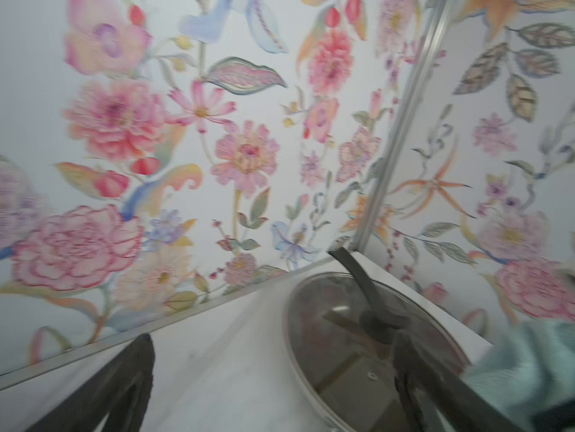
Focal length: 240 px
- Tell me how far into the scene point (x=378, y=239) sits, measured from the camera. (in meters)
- 0.842 m.
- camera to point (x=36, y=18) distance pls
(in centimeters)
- 23.2 cm.
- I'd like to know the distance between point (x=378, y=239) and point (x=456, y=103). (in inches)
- 16.5 in.
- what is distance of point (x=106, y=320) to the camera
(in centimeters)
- 40.9 cm.
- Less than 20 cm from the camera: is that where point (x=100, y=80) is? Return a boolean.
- False
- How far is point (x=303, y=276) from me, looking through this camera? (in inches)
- 26.4 in.
